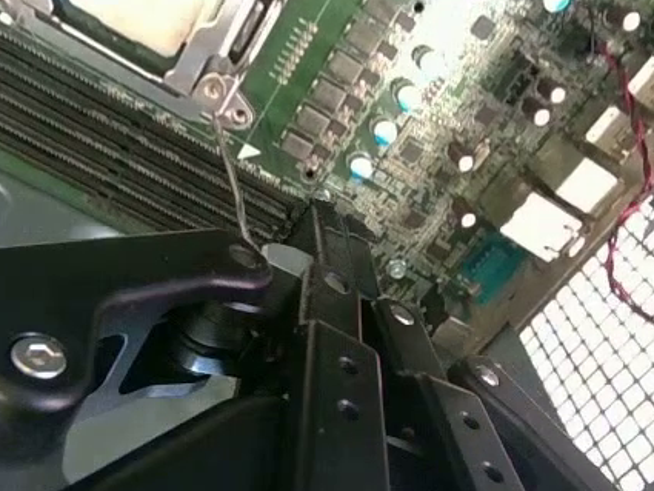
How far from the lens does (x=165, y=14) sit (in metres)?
0.190

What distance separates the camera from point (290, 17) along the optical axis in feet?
0.652

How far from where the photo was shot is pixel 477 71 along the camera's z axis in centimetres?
20.9

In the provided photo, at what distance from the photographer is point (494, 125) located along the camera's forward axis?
0.716 ft

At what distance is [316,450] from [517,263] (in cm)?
17.6

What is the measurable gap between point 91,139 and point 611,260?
0.580 feet

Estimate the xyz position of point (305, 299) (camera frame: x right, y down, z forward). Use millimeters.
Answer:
(-4, 10, 112)

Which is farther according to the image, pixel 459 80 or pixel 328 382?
pixel 459 80

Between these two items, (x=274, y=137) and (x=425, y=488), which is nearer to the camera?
(x=425, y=488)

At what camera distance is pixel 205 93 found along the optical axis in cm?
20.3

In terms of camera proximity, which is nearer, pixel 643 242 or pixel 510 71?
pixel 643 242

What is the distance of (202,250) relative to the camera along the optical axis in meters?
0.105

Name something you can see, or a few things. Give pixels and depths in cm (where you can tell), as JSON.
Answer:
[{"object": "cover", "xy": [253, 31], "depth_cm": 19.6}, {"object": "thin wire lever", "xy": [226, 160]}]

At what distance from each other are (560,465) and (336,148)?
0.143m

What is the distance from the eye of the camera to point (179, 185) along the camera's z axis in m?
0.222

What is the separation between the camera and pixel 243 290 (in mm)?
106

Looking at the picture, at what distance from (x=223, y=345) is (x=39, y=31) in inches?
5.73

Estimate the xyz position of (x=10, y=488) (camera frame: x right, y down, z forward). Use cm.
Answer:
(-3.4, 2.6, 6.2)
